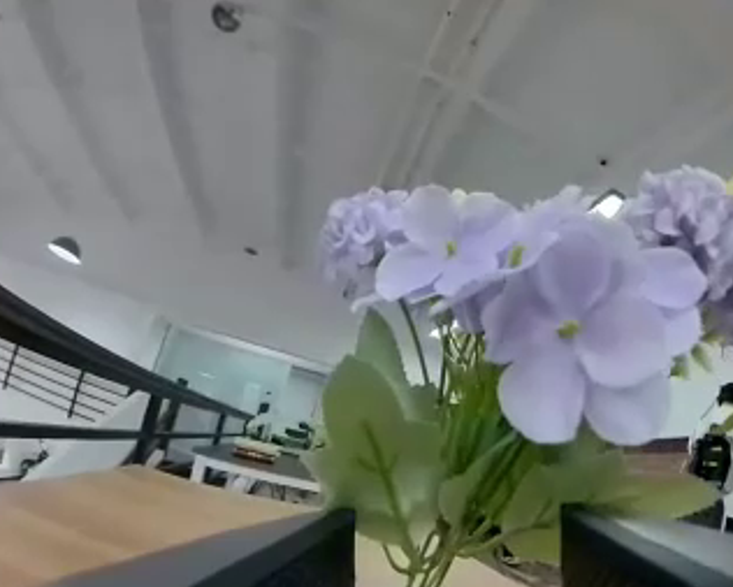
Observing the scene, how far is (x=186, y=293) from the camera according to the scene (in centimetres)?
585.6

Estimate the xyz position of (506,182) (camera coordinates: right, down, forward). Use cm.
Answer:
(128.0, -109.1, 309.5)

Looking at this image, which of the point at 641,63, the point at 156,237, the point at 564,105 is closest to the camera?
the point at 641,63

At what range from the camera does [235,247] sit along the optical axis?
6.060 metres

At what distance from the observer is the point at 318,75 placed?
281.9 cm

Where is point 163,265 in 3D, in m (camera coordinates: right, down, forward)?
(-3.437, -0.522, 5.838)

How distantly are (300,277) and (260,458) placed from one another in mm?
4608

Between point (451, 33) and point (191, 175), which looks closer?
point (451, 33)

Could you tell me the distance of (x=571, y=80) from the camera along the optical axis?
2.038m

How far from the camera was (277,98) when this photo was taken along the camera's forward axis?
314.9 centimetres

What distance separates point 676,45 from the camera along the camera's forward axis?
146.7cm

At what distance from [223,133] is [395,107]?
196.5 centimetres

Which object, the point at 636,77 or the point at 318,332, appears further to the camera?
the point at 318,332

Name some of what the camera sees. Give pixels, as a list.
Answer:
- purple flowers [553,295]

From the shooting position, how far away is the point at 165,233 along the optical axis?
5.915 metres

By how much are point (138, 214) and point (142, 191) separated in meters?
0.865

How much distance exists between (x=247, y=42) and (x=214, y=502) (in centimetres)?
327.6

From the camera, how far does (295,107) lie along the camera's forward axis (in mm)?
3195
